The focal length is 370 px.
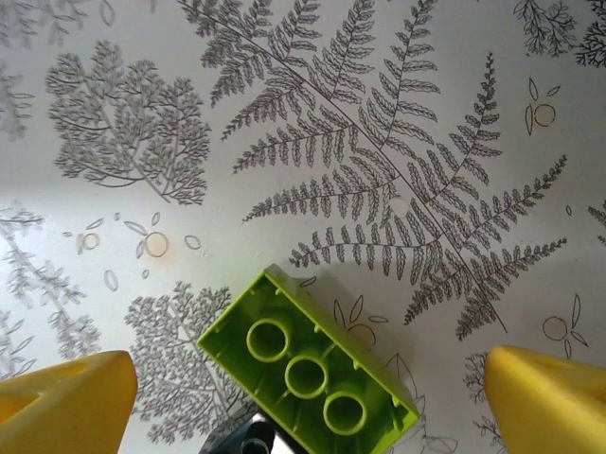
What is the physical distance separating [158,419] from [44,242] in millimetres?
79

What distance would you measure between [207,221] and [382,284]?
0.217 ft

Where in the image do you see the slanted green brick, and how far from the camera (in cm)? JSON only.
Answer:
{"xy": [306, 374], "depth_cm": 11.6}

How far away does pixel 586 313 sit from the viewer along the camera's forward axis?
0.125 meters

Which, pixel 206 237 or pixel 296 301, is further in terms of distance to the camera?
pixel 206 237

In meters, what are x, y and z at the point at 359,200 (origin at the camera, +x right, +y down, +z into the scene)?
(0.019, -0.009, 0.130)

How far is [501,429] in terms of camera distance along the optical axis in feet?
0.287

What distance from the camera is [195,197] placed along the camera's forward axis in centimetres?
13.4

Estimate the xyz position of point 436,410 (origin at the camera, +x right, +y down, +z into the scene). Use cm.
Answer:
(4.6, 6.5, 12.9)

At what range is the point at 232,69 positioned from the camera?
133 millimetres

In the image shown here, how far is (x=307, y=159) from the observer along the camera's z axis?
13.1 cm

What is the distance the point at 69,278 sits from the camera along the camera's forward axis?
0.138 meters

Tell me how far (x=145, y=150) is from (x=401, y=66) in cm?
9.7

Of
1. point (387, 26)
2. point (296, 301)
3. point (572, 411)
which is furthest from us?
point (387, 26)

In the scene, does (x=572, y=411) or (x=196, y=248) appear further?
(x=196, y=248)

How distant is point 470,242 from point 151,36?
13.7cm

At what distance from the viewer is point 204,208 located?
0.440 feet

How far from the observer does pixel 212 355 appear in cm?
11.1
